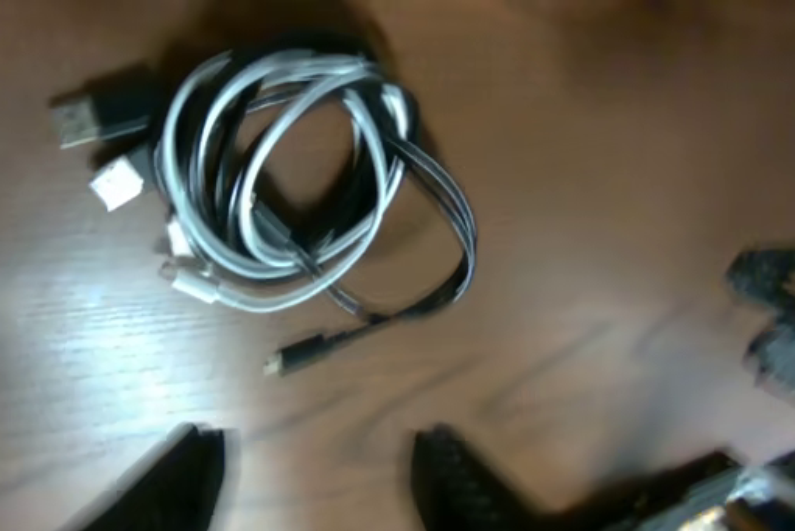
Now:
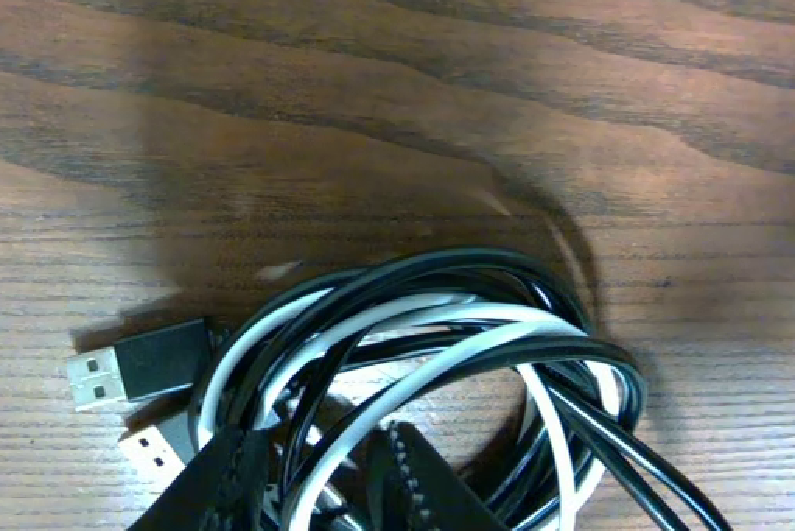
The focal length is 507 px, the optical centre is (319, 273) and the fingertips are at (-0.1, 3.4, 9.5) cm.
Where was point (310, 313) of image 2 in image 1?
[230, 66]
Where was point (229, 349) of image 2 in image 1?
[179, 91]
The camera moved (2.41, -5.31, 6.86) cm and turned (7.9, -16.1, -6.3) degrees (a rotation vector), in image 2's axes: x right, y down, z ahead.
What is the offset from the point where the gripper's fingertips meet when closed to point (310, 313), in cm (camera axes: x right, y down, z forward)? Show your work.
In image 1: (230, 66)
Lens distortion: small
With the camera's turn undone = (230, 66) rotated by (-7.9, 16.1, 6.3) degrees = (393, 144)
Shift in y = 144 - 313 = -169 px
Pixels from centre = 144 - 273 = -129 px
Depth = (focal length * move down - pixels from centre * move ahead) / shift = (507 * (-5.31) - (-129) * 6.86) / (-169) = (-2692.17 - (-884.94)) / (-169) = -1807.23 / (-169) = 10.7 cm
Right of the camera = (x - centre x) * depth / focal length = (310 - 319) * 10.7 / 507 = -0.2 cm
Down from the camera = (y - centre y) * depth / focal length = (313 - 273) * 10.7 / 507 = 0.8 cm
From the fingertips = (right, down, depth) - fingertips = (-0.2, 0.8, 10.7) - (-0.1, 3.4, 9.5) = (-0.1, -2.6, 1.2) cm
Is that point where the fingertips would close? no
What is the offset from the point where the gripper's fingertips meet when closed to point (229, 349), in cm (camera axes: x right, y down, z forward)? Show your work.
In image 1: (179, 91)
Lens distortion: small
With the camera's turn undone = (179, 91) rotated by (-7.9, 16.1, 6.3) degrees = (343, 166)
Shift in y = 166 - 349 = -183 px
Pixels from centre = 166 - 273 = -107 px
Depth = (focal length * move down - pixels from centre * move ahead) / shift = (507 * (-5.31) - (-107) * 6.86) / (-183) = (-2692.17 - (-734.02)) / (-183) = -1958.15 / (-183) = 10.7 cm
Right of the camera = (x - centre x) * depth / focal length = (229 - 319) * 10.7 / 507 = -1.9 cm
Down from the camera = (y - centre y) * depth / focal length = (349 - 273) * 10.7 / 507 = 1.6 cm
From the fingertips = (right, down, depth) - fingertips = (-1.9, 1.6, 10.7) - (-0.1, 3.4, 9.5) = (-1.8, -1.8, 1.2) cm
Is that point where the fingertips would close? no
